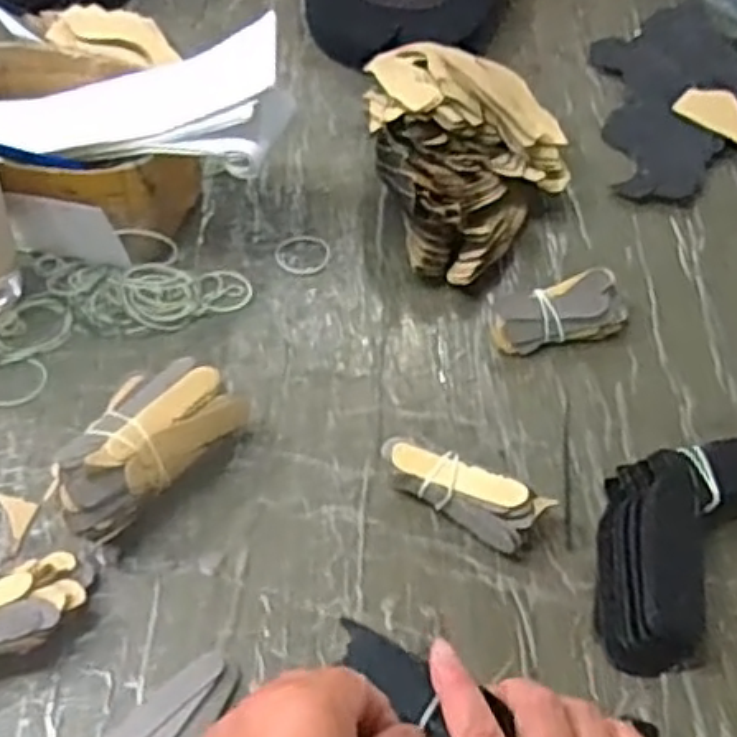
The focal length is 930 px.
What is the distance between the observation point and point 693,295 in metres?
0.673

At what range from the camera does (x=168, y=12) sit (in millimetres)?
887

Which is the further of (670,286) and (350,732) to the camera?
(670,286)

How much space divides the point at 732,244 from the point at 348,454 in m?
0.357

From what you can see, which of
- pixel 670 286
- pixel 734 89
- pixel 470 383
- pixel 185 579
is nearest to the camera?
pixel 185 579

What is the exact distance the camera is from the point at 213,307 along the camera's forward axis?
0.637m

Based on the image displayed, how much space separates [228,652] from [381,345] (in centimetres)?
23.4

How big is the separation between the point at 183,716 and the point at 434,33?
2.116 ft

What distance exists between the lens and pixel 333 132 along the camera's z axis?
2.575 ft

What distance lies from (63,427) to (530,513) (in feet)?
0.931

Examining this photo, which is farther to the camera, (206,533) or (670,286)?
(670,286)

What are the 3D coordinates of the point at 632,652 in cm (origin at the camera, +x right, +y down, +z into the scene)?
(13.4, 14.4, 47.6)

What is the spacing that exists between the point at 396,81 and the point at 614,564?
419 millimetres

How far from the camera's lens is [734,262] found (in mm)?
696

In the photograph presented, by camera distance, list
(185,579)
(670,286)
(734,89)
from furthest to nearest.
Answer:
1. (734,89)
2. (670,286)
3. (185,579)

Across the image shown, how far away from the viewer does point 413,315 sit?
64.7 centimetres

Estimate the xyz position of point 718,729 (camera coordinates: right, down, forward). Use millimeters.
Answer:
(171, 176, 460)

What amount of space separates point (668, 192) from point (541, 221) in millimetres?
115

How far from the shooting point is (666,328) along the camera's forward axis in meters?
0.649

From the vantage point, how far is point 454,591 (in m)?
0.505

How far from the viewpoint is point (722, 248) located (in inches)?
27.86

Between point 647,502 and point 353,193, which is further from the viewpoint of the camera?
point 353,193

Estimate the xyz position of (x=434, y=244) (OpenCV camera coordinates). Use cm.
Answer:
(4.7, -8.9, 66.4)
